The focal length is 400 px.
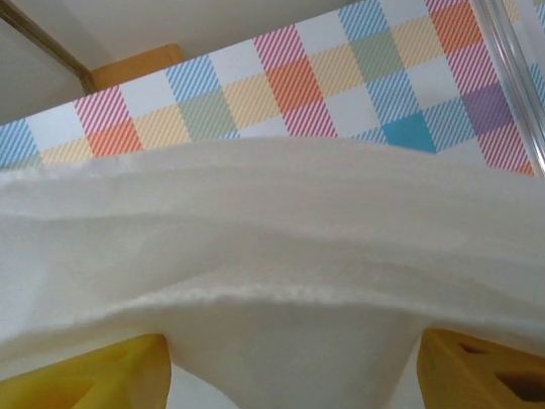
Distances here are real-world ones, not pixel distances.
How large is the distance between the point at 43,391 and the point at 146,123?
2.266 ft

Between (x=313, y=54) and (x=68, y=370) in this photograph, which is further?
(x=313, y=54)

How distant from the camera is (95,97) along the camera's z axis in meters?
0.71

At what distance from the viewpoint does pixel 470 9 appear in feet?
2.48

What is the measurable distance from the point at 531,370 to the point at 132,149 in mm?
718

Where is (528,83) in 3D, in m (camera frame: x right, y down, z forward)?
(0.489, -0.232, 0.735)

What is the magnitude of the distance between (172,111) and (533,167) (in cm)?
70.9

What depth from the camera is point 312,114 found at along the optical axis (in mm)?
739

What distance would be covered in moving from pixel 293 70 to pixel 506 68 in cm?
40.9

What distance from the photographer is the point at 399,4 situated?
750 millimetres

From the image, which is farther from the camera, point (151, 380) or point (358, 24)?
point (358, 24)

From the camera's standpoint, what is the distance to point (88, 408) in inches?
2.46

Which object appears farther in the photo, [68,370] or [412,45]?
[412,45]

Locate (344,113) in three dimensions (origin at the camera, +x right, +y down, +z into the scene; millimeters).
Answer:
(136, -171, 743)

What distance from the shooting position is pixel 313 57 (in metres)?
0.74

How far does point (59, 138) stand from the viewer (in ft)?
2.30

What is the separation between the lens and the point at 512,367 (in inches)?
2.73

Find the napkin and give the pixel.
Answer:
(291, 264)
